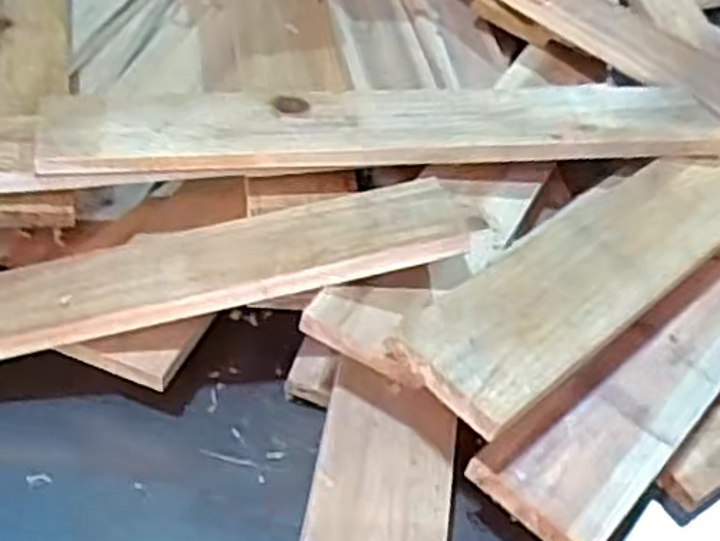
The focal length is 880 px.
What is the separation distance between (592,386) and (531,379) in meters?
0.085

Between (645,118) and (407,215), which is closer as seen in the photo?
(407,215)

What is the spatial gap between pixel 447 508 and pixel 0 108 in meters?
0.407

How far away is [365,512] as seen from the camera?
48.7 centimetres

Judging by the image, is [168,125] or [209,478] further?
[168,125]

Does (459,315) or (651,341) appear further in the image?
(651,341)

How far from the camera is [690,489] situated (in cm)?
54.2

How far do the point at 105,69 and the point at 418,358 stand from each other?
1.856 ft

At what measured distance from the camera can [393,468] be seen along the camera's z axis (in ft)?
1.684

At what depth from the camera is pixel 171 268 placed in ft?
1.763

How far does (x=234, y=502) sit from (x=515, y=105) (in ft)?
1.164

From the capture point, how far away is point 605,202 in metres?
0.598

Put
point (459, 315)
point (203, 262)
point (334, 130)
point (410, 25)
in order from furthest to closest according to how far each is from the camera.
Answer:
point (410, 25), point (334, 130), point (203, 262), point (459, 315)

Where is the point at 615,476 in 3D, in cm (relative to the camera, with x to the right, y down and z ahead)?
(14.3, 11.5, 49.2)

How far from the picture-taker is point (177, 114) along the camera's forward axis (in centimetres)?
59.4

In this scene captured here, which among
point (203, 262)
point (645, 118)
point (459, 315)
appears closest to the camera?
point (459, 315)

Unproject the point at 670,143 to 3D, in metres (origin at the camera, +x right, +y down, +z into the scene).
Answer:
(0.233, -0.095, 0.661)

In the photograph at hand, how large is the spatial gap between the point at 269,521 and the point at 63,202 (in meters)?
0.241

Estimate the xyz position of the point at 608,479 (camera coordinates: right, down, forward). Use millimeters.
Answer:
(138, 116, 489)

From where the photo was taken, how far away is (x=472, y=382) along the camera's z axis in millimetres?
457

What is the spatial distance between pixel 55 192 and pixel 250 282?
0.493 feet

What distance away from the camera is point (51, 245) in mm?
622

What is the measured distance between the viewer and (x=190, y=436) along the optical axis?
54.6cm
